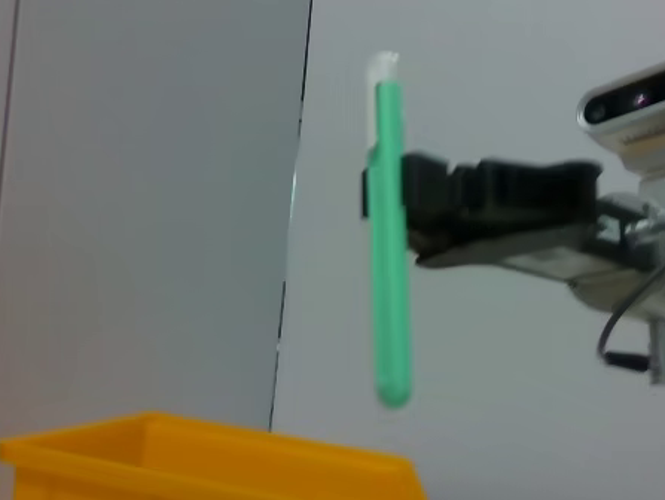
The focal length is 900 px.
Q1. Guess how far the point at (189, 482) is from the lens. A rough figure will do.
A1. 43 centimeters.

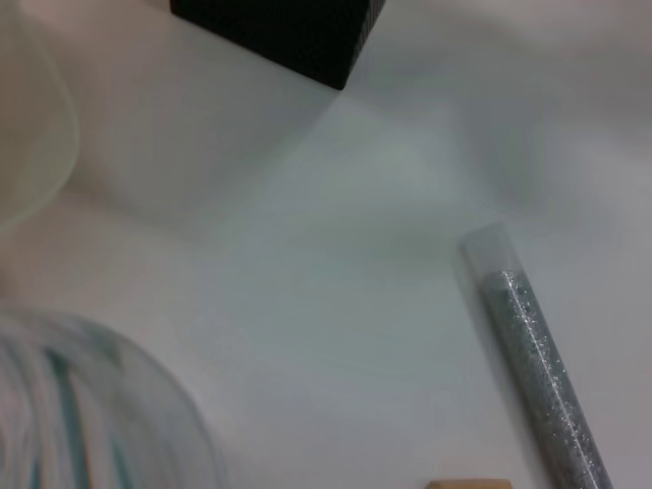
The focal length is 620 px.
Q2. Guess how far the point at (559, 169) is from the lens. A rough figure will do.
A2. 23 centimeters.

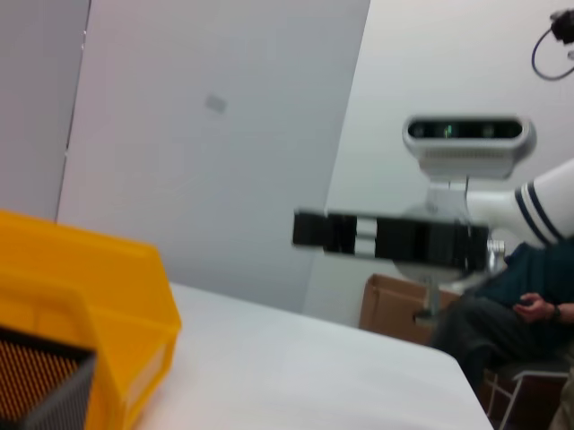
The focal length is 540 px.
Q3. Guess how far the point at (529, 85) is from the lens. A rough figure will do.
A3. 260 centimeters.

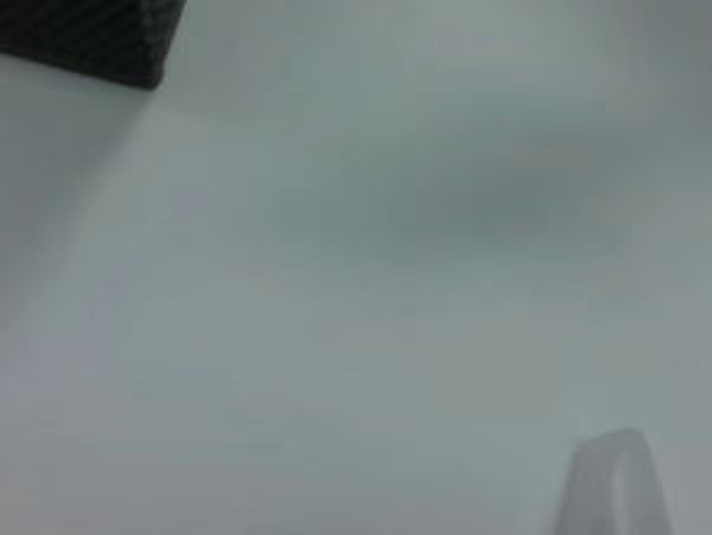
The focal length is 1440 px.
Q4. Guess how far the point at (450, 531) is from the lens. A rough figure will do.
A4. 20 centimeters.

